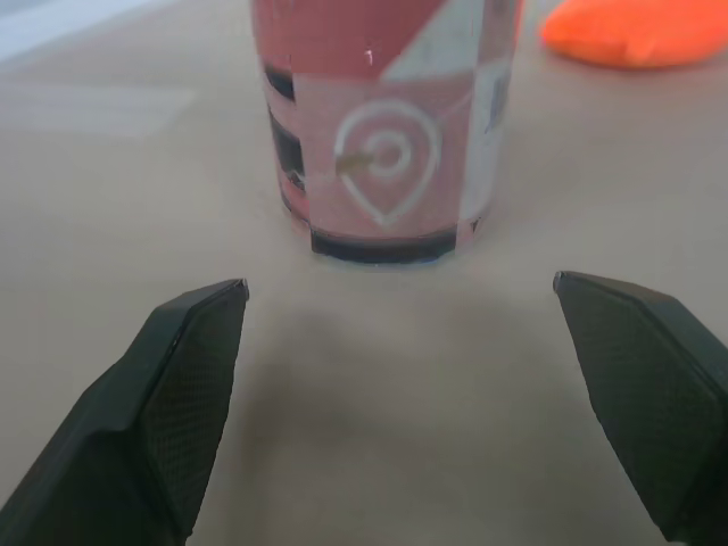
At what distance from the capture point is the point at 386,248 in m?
0.129

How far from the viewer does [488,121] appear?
116 mm

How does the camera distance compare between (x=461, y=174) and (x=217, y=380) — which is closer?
(x=217, y=380)

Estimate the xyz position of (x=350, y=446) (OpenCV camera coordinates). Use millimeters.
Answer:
(-3, 37, 95)

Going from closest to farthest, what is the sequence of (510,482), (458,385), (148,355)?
(148,355) → (510,482) → (458,385)

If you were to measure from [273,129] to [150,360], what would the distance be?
77 millimetres

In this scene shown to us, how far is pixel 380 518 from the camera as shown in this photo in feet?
0.278

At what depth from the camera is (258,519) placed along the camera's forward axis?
8.2 cm

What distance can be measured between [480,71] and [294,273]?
77mm

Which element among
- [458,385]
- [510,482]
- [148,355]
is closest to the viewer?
[148,355]

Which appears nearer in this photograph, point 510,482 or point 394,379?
point 510,482

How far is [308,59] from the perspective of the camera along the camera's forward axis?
10.2 centimetres

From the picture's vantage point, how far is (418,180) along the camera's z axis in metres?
0.119

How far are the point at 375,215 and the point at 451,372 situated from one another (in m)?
0.046

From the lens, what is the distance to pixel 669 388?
65 millimetres

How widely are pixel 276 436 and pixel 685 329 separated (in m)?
0.077

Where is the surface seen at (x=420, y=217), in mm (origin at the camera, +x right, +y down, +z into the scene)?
(15, -16, 126)

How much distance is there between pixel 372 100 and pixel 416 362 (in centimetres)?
6.5

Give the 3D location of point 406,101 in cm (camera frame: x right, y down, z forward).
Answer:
(1.0, -4.1, 10.7)

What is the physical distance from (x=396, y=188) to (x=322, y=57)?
0.037 meters

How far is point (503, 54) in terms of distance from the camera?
0.108 meters

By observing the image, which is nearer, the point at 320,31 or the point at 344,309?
the point at 320,31

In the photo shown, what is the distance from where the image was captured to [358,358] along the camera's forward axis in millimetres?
113
